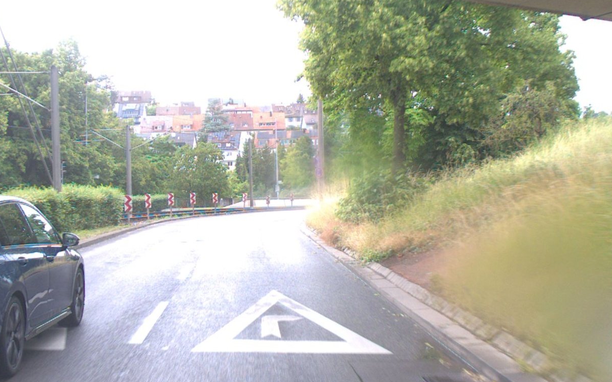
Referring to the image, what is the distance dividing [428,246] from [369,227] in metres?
2.46

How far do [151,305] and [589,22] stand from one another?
35.4 feet

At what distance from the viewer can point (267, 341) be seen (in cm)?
882

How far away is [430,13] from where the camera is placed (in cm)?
2036

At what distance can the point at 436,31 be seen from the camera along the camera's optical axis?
65.8 feet

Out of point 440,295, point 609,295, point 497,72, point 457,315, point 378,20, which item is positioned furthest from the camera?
point 497,72

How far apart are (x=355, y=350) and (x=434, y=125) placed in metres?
42.0

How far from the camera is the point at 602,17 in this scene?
1651 centimetres

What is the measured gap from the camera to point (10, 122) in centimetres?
7085

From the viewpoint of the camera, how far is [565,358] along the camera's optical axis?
6526 mm

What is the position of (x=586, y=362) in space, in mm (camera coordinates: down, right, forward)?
(1210, 2070, 6151)

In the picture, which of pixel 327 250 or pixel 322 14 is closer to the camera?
pixel 322 14

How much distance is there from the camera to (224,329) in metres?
9.42

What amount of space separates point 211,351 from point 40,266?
1.86 m

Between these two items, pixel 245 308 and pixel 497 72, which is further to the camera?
pixel 497 72

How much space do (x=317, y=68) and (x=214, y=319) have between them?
42.1 ft

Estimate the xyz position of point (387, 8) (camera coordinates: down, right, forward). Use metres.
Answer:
(-4.17, 1.96, 19.75)

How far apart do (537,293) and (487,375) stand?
1048 millimetres

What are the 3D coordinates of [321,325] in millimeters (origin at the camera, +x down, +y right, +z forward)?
(1534, 183, 9863)

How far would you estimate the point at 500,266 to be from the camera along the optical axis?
387 inches

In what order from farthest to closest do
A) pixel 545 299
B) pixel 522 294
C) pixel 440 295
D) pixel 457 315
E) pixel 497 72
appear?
pixel 497 72, pixel 440 295, pixel 457 315, pixel 522 294, pixel 545 299

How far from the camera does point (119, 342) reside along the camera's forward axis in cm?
861

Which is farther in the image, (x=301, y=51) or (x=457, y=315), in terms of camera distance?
(x=301, y=51)
